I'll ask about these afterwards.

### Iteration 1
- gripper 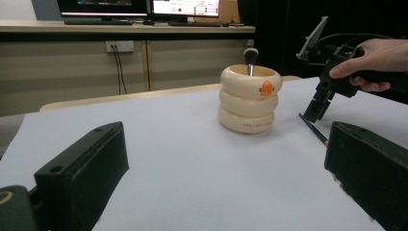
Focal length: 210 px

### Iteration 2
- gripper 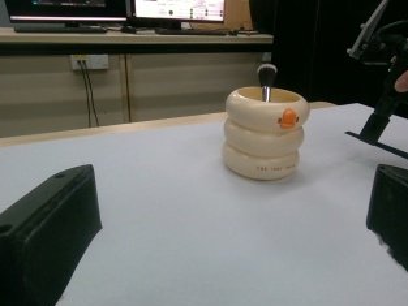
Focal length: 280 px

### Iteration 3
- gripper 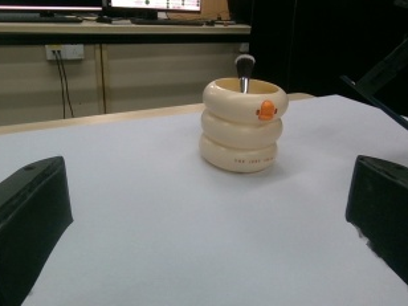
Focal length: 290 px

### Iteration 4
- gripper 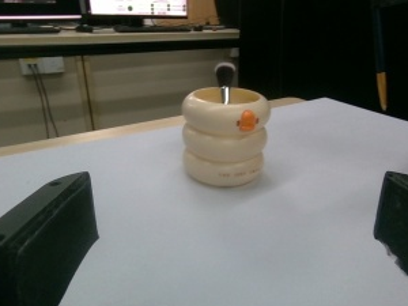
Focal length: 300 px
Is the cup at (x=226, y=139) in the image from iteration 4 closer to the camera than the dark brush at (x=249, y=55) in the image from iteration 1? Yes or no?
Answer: yes
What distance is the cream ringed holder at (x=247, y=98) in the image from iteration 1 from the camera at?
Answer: 321 millimeters
